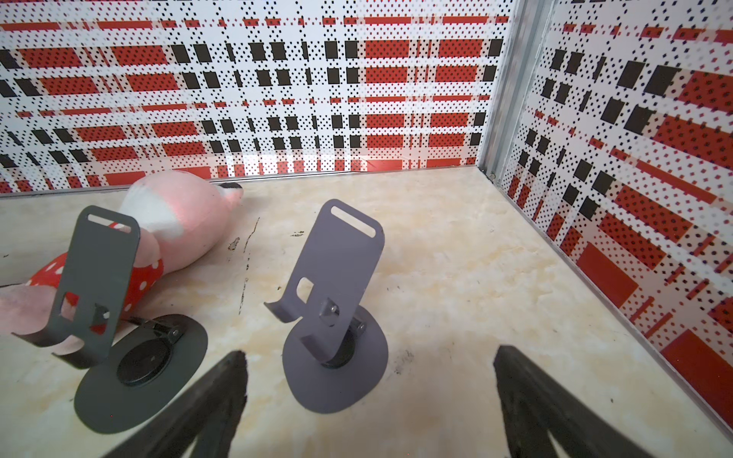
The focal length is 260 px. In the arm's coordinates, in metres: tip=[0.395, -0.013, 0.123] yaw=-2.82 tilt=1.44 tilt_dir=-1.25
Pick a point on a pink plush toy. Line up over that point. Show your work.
Pink plush toy: pixel (179, 207)
Where the gripper would land: below the picture
Gap right in the picture ≈ -0.175 m
Gap up in the picture ≈ 0.156 m
Picture right, in the arm's axes = (cos(yaw), sin(yaw)) = (cos(-2.82), sin(-2.82)) = (-0.949, -0.316)
Picture up, in the arm's axes = (-sin(yaw), cos(yaw)) = (0.316, -0.949)
Move = gap right × picture right + gap up × picture up = -0.175 × (-0.949, -0.316) + 0.156 × (0.316, -0.949) = (0.215, -0.093) m
Goal = tip + move = (0.395, -0.013) + (0.215, -0.093) = (0.610, -0.106) m
Distance to move = √(0.215² + (-0.093)²) = 0.234 m
Lined up before the move (within 0.02 m)? 0.234 ≥ 0.02, so no
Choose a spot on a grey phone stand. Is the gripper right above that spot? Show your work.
Grey phone stand: pixel (334, 350)
Where the gripper would land: below the picture
Gap right in the picture ≈ -0.022 m
Gap up in the picture ≈ 0.037 m
Picture right, in the arm's axes = (cos(yaw), sin(yaw)) = (cos(-2.82), sin(-2.82)) = (-0.949, -0.316)
Picture up, in the arm's axes = (-sin(yaw), cos(yaw)) = (0.316, -0.949)
Move = gap right × picture right + gap up × picture up = -0.022 × (-0.949, -0.316) + 0.037 × (0.316, -0.949) = (0.033, -0.028) m
Goal = tip + move = (0.395, -0.013) + (0.033, -0.028) = (0.428, -0.041) m
Distance to move = √(0.033² + (-0.028)²) = 0.043 m
Lined up (within 0.02 m)? 0.043 ≥ 0.02, so no
